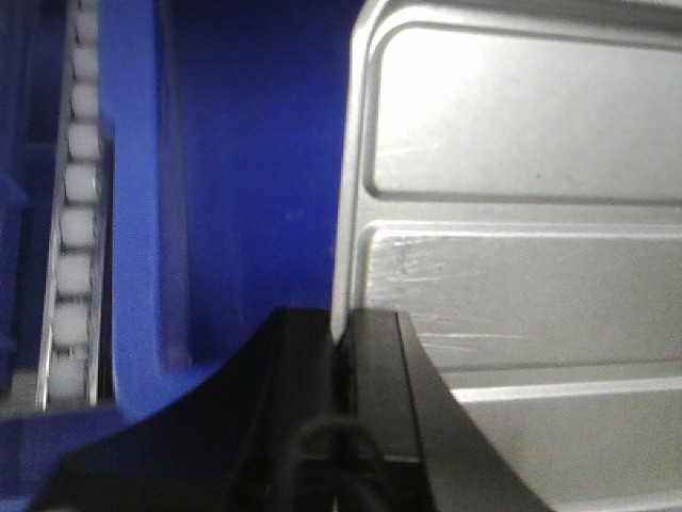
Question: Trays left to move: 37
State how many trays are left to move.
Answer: 37 trays

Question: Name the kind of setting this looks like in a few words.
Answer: An industrial work area

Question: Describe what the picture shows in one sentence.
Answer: A dark gripper is at the edge of a silver metal tray with recessed sections, next to a blue bin and a strip of white rollers.

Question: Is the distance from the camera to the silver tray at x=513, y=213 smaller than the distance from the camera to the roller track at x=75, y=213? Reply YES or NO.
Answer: YES

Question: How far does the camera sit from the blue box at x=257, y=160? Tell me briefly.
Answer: Its depth is about 39.9 centimetres.

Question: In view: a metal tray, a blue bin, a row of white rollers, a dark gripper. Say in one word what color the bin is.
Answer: Blue

